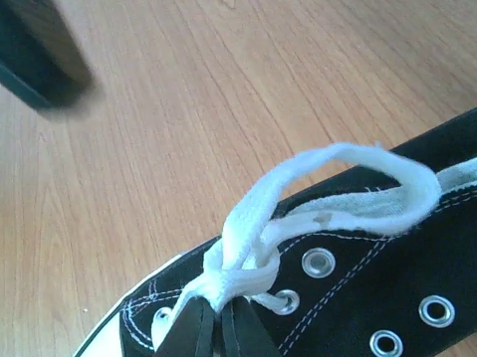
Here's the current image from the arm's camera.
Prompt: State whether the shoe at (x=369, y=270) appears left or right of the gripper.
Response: Right.

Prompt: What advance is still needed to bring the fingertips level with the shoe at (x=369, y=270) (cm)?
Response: Roughly 2.4 centimetres.

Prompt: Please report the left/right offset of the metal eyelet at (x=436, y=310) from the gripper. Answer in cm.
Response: Right 6.2 centimetres.

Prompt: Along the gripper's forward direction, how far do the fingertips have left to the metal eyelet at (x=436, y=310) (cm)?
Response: Roughly 1.2 centimetres.

